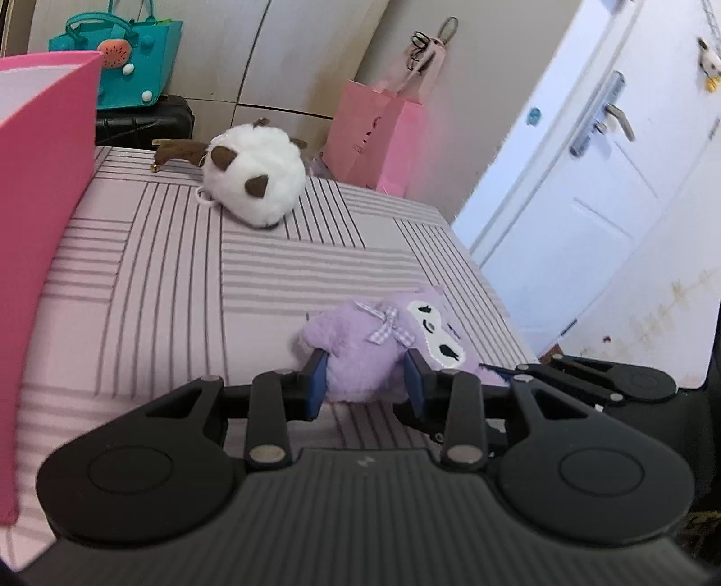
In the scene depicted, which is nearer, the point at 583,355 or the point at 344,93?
the point at 344,93

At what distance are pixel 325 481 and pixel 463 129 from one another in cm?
67.7

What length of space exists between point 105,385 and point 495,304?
339mm

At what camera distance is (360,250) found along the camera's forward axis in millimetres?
297

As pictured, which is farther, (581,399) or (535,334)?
(535,334)

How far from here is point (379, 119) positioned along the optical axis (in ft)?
2.386

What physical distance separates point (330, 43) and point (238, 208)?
889 mm

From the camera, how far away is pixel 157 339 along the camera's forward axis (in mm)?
157

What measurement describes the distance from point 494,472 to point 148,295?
19.7 centimetres

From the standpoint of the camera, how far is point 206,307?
18.8cm

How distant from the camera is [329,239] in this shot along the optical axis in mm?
290

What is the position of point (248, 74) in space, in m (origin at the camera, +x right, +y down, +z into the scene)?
(-0.335, -0.593, 0.806)

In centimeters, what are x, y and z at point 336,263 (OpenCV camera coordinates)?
(-2.2, -1.2, 27.0)

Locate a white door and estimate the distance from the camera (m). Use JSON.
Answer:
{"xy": [608, 180], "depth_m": 0.661}

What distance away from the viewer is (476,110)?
0.570 m

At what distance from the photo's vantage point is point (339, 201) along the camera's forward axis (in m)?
0.346

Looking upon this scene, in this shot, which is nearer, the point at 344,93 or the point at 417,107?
the point at 417,107

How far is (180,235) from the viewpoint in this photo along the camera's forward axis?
21.8cm
